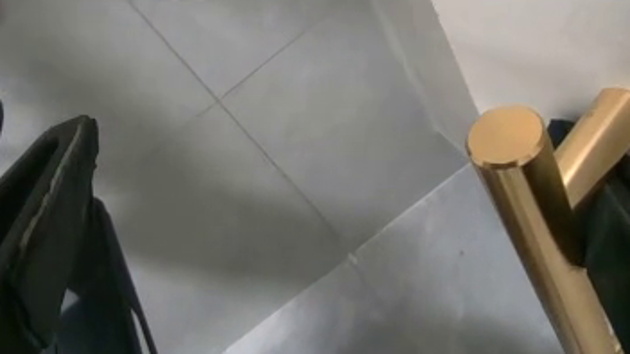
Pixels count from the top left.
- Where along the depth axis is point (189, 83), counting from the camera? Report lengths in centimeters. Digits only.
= 60.8
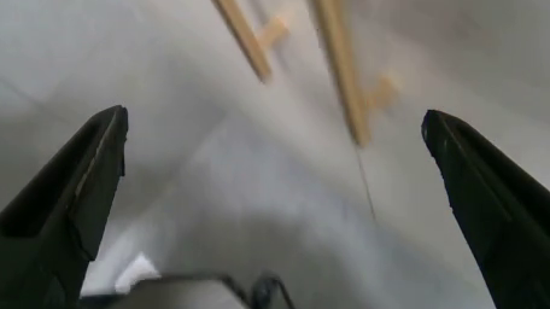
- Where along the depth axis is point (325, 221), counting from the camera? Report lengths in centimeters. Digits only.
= 76.1
